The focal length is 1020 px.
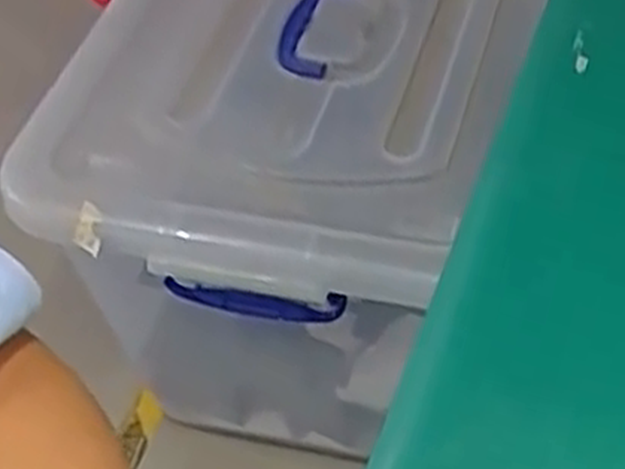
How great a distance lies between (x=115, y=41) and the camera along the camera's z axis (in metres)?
1.129

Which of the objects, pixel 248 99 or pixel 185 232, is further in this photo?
pixel 248 99

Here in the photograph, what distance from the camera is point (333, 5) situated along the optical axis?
43.29 inches

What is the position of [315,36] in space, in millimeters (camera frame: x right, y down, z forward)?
(6, -198, 1079)

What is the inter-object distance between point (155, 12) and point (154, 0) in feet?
0.079

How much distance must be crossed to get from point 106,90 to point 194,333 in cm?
27.1

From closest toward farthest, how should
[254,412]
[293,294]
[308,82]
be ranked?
[293,294], [308,82], [254,412]

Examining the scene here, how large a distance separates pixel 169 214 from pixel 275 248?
9.7 centimetres

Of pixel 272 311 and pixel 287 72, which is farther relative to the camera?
pixel 287 72

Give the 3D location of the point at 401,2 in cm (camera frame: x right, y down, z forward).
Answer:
(10.7, -27.0, 123.6)

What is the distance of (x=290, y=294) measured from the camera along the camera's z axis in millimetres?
877

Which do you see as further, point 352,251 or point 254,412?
point 254,412

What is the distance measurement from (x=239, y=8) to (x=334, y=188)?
31.0cm

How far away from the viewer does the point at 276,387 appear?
1.134 meters

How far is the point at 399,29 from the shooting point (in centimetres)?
120.5

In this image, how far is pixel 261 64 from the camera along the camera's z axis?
3.540 feet

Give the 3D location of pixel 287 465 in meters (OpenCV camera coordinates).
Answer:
(-0.030, 0.266, 1.178)

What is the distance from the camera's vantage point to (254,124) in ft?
3.450

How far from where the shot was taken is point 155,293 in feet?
3.813

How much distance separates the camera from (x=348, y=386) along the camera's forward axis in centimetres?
106.7

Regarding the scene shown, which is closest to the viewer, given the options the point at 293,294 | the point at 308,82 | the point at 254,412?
the point at 293,294

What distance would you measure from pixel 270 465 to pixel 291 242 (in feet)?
1.256

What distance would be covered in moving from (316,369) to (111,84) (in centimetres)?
37.0
